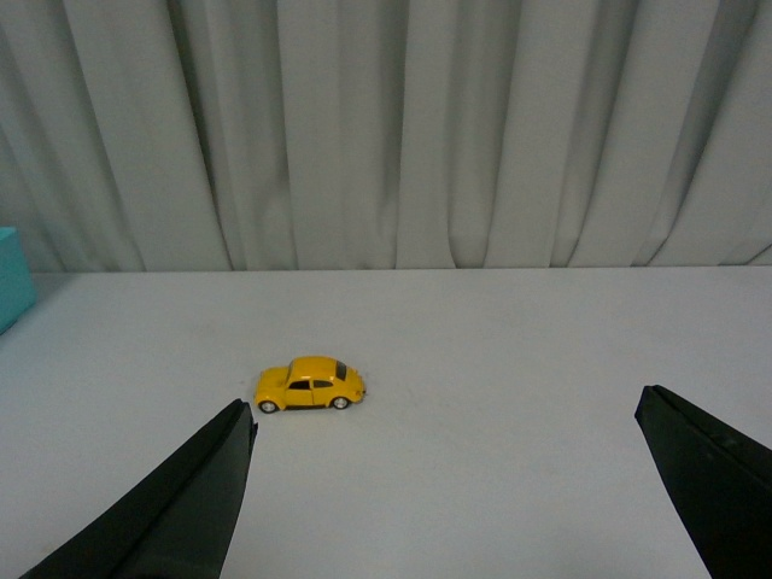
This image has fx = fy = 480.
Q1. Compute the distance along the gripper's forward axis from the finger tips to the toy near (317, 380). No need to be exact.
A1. Approximately 10 inches.

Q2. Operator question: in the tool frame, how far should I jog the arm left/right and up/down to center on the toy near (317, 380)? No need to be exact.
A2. Left by 3 inches and down by 8 inches.

